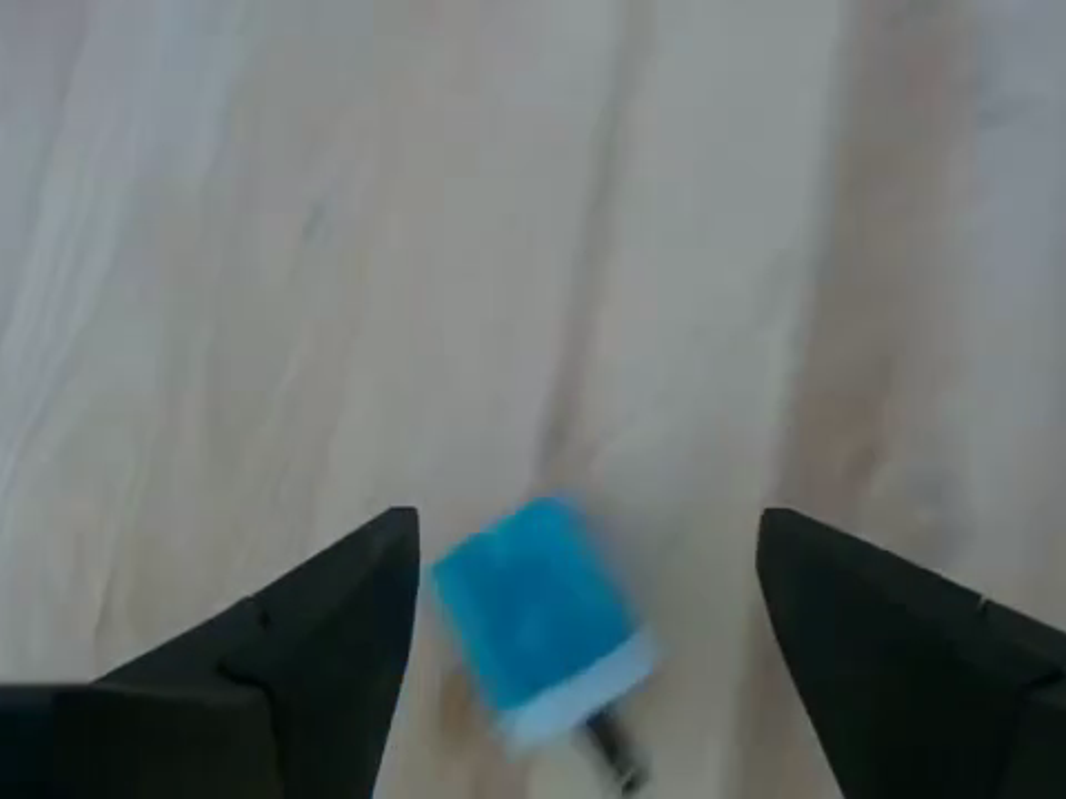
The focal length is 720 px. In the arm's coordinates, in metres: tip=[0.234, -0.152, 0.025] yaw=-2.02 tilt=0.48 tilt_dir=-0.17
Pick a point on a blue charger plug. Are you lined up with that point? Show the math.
Blue charger plug: at (538, 615)
Spot straight below the gripper: (591, 528)
Gap right in the picture ≈ -0.008 m
Gap up in the picture ≈ -0.013 m
Picture right, in the arm's axes = (cos(yaw), sin(yaw)) = (cos(-2.02), sin(-2.02)) = (-0.434, -0.901)
Picture up, in the arm's axes = (-sin(yaw), cos(yaw)) = (0.901, -0.434)
Move = gap right × picture right + gap up × picture up = -0.008 × (-0.434, -0.901) + (-0.013) × (0.901, -0.434) = (-0.008, 0.013) m
New position = tip + move = (0.234, -0.152) + (-0.008, 0.013) = (0.226, -0.139) m
Distance to move = √((-0.008)² + 0.013²) = 0.015 m
Lined up (within 0.02 m)? 0.015 < 0.02, so yes
